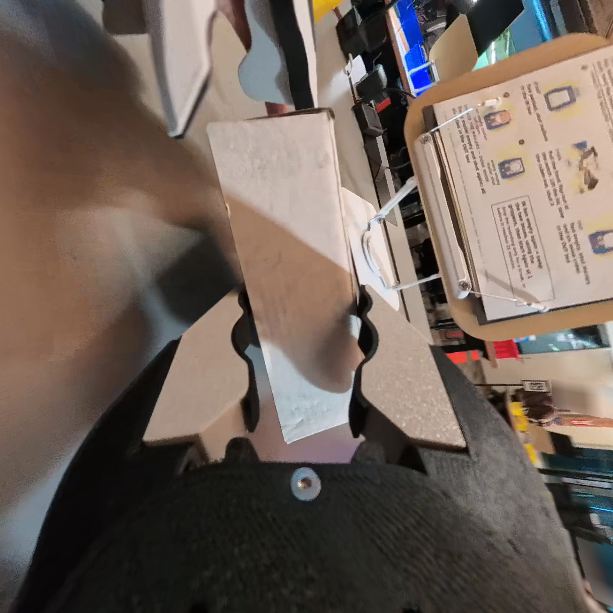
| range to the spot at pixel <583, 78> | 11.7 inches |
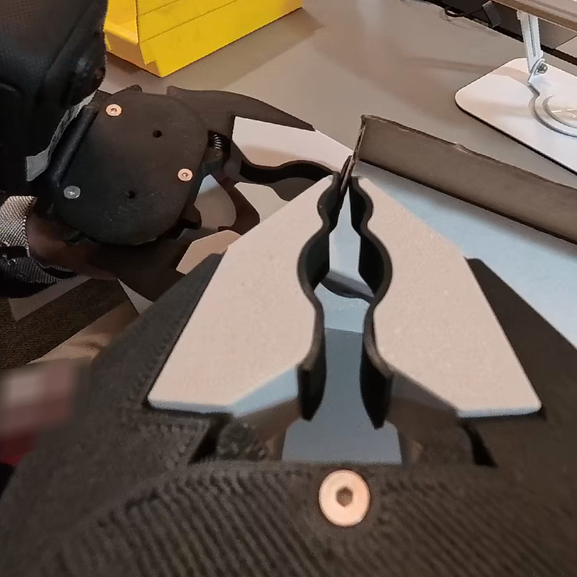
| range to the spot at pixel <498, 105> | 15.8 inches |
